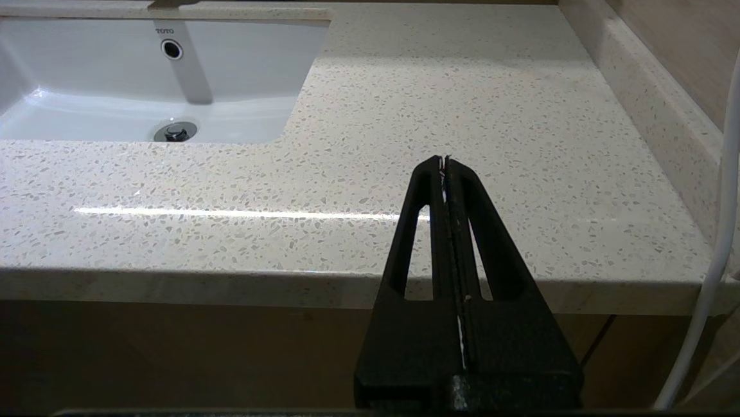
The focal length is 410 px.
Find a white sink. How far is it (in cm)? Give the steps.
Location: (84, 75)
Edges: (162, 127), (163, 21)
Size in pixels = √((163 − 162)² + (127 − 21)²) = 106 px
Physical size ≈ 13.7 cm
Distance from the camera = focal length × physical size / size in pixels = 410 × 13.7 / 106 = 53.0 cm
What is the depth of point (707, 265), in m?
0.234
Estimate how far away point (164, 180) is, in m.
0.289
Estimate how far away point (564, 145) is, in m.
0.310
